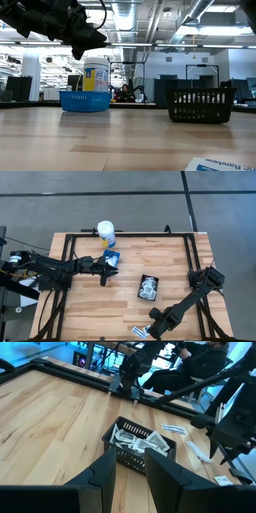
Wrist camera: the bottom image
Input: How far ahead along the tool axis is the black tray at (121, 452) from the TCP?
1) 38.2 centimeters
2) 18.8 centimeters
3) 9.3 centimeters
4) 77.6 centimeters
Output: 2
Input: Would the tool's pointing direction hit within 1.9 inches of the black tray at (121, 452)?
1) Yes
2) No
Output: 2
